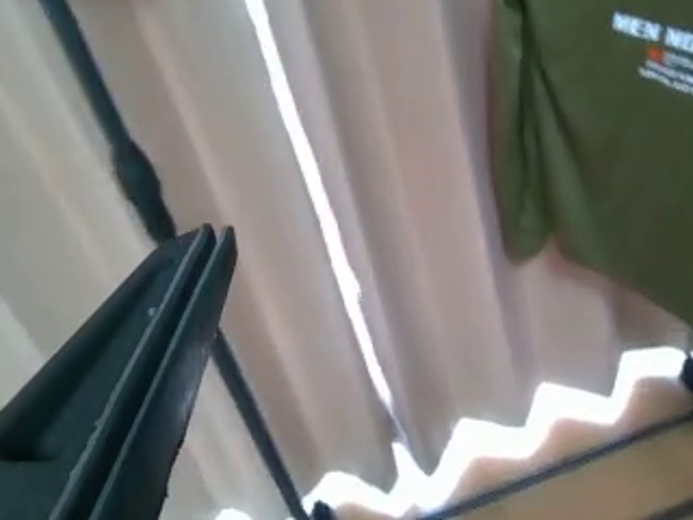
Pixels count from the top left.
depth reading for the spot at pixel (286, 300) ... 1.003 m
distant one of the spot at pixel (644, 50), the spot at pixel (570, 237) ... the spot at pixel (570, 237)
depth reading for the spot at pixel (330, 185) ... 0.861 m
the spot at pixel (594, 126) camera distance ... 0.764 m
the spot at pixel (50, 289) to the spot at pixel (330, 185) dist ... 0.363 m
